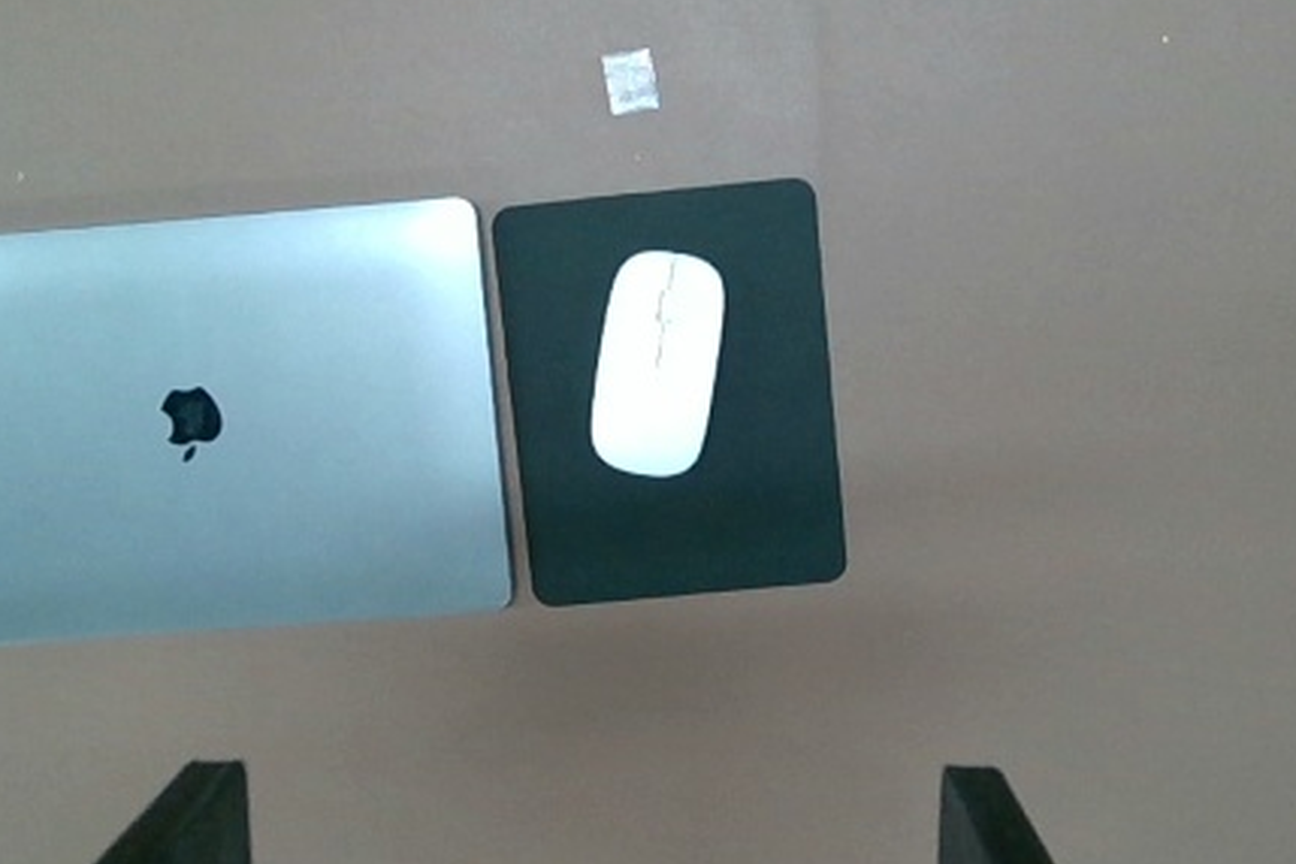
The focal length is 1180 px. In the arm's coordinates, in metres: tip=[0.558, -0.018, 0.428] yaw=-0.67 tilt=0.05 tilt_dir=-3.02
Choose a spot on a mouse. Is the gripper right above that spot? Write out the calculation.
Mouse: at (663, 367)
Where the gripper would land: (678, 373)
Gap right in the picture ~ -0.008 m
Gap up in the picture ~ 0.004 m
Picture right, in the arm's axes = (cos(yaw), sin(yaw)) = (cos(-0.67), sin(-0.67)) = (0.784, -0.621)
Picture up, in the arm's axes = (-sin(yaw), cos(yaw)) = (0.621, 0.784)
Move = gap right * picture right + gap up * picture up = -0.008 * (0.784, -0.621) + 0.004 * (0.621, 0.784) = (-0.004, 0.008) m
Target = tip + move = (0.558, -0.018) + (-0.004, 0.008) = (0.554, -0.010) m
Length of the move = sqrt((-0.004)**2 + 0.008**2) = 0.009 m
Lined up (within 0.02 m)? 0.009 < 0.02, so yes
